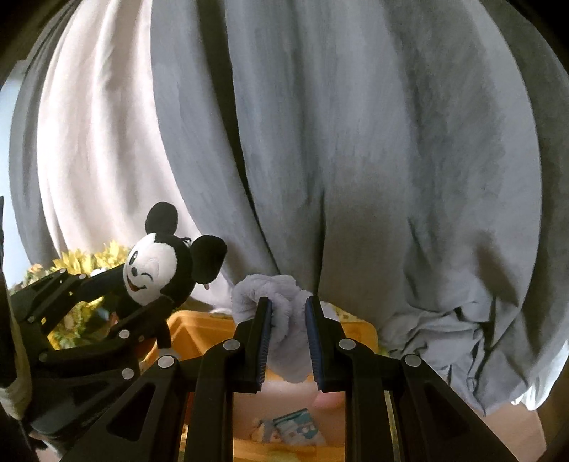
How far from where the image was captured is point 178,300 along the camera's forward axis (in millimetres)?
142

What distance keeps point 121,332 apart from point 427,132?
1.190 ft

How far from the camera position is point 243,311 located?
134mm

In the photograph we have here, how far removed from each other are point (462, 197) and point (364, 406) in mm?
252

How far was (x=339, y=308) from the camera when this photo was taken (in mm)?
275

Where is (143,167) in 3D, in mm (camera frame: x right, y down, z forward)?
(-249, -131, 299)

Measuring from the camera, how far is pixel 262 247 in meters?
0.282

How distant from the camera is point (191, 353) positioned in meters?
0.302

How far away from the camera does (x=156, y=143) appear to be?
0.997 feet

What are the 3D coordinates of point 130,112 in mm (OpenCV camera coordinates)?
(-275, -230, 255)

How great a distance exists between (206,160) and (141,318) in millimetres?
187

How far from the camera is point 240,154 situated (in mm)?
246

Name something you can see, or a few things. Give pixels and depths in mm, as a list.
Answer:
- fluffy lavender scrunchie [281,306]: 125 mm

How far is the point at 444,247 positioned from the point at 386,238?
100 millimetres

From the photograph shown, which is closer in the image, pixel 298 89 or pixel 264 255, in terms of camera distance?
pixel 298 89

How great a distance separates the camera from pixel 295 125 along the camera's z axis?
8.74 inches

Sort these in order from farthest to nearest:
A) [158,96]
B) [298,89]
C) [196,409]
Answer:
[158,96] > [298,89] > [196,409]

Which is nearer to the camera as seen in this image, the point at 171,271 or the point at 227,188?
the point at 171,271
